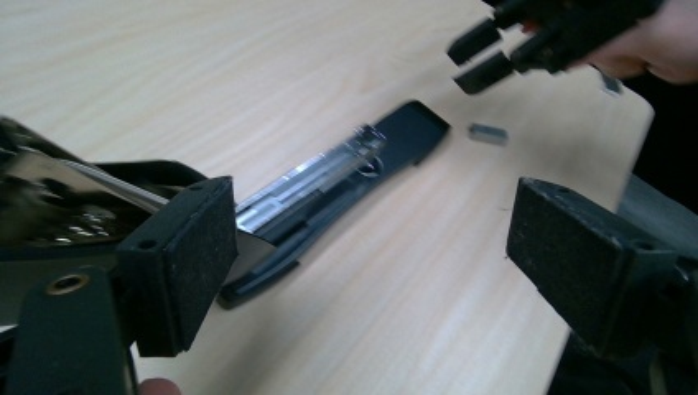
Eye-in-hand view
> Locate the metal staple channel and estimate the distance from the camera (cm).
<318, 176>, 21.4cm
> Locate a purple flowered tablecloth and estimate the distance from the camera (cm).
I can't tell, because I don't see any purple flowered tablecloth.
